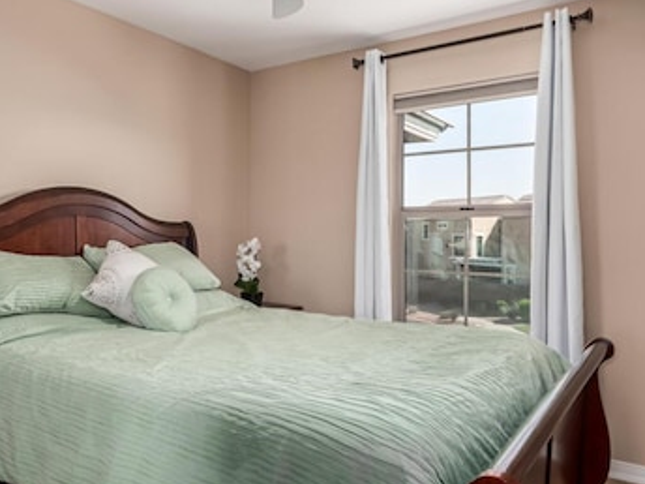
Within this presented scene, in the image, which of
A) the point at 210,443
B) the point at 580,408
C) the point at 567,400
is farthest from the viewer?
the point at 580,408

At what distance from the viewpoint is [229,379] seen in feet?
5.57

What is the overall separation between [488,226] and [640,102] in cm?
104

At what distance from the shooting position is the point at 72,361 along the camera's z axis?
186 centimetres

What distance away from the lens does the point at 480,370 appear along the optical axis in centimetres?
190

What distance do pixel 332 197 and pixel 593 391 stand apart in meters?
2.18

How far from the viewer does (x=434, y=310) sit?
3911 millimetres

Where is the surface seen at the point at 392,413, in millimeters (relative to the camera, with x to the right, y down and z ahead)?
(161, 413, 1415)

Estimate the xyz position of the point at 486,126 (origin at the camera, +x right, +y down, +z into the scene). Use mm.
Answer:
(1016, -738, 3712)

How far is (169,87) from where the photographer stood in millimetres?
3770

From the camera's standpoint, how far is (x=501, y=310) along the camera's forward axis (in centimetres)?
367

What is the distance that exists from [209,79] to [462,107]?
182 cm

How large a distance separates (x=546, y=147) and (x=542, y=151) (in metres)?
0.03

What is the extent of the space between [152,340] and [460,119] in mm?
2519

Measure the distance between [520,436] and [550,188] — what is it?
2164mm

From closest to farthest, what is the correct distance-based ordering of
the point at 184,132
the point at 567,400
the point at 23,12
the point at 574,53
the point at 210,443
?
1. the point at 210,443
2. the point at 567,400
3. the point at 23,12
4. the point at 574,53
5. the point at 184,132

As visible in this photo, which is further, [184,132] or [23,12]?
[184,132]

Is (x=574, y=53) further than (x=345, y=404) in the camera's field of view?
Yes

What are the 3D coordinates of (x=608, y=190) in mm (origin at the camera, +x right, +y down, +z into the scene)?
(1512, -285, 3249)

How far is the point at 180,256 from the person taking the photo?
3.29 m

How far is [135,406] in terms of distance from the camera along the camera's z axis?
1.59 metres

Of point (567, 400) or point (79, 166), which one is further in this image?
point (79, 166)

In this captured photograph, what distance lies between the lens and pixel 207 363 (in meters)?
1.91
